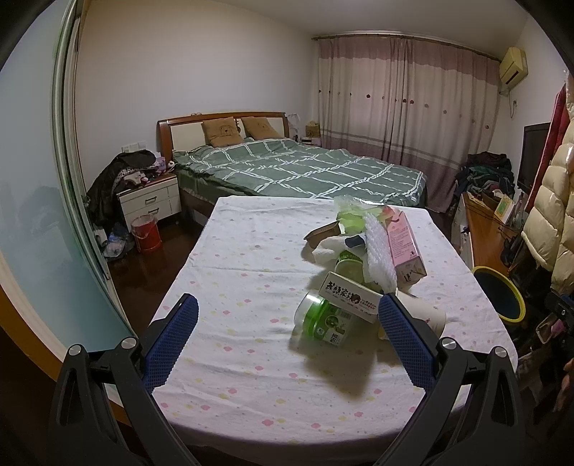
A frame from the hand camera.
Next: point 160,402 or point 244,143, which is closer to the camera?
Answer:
Point 160,402 is closer.
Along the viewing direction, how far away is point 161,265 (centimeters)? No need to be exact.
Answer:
The depth is 148cm.
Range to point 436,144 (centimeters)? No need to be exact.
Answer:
Its depth is about 227cm.
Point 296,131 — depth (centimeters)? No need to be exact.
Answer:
Its depth is about 329cm.
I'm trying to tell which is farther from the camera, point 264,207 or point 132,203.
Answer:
Looks like point 132,203.
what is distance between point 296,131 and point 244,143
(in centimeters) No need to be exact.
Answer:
approx 144cm
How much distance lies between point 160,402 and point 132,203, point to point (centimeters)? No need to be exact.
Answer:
About 181cm.
